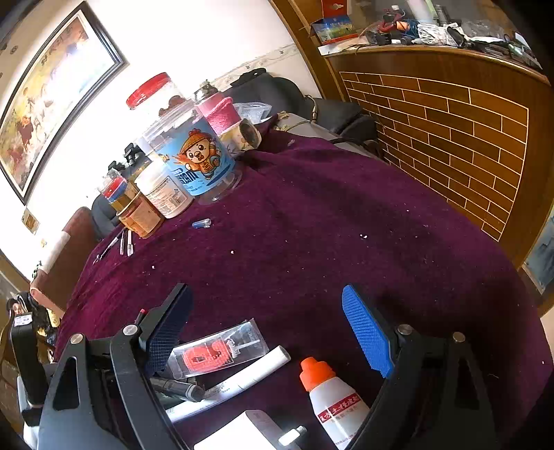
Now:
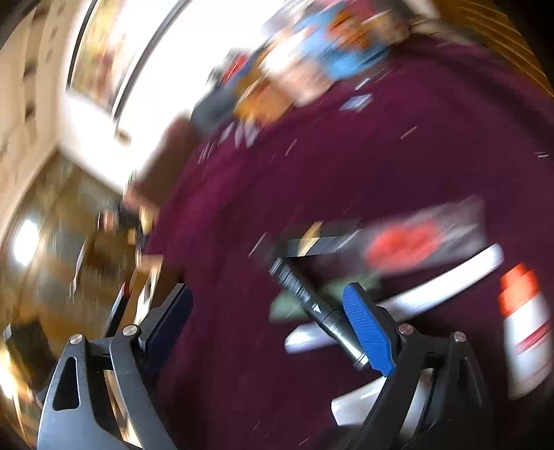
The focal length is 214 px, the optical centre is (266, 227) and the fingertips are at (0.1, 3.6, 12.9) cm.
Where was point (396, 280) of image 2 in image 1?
[211, 376]
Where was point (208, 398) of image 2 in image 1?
out of view
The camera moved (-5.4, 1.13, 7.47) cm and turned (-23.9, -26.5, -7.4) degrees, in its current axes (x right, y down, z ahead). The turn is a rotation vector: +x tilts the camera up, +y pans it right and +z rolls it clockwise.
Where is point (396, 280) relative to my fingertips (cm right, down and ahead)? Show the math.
Same point in image 1: (211, 376)
Lens distortion: too large to triangulate
Depth by eye ~ 11.1 cm
Right of the camera ~ 8.0 cm
Down from the camera ~ 3.3 cm
From the fingertips = (right, down, depth) - fingertips = (8.0, 3.3, 11.1) - (0.1, 3.6, 12.9) = (7.9, -0.3, -1.8) cm
Is that point where the fingertips would close? no
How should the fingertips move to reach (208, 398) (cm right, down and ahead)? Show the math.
Same point in image 1: out of view, so can't triangulate
Depth by eye ~ 16.3 cm
Right of the camera ~ -6.0 cm
Down from the camera ~ 17.8 cm
From the fingertips = (right, down, depth) - fingertips = (-6.0, 17.8, 16.3) - (0.1, 3.6, 12.9) = (-6.1, 14.2, 3.4) cm
Is that point where the fingertips would close? no
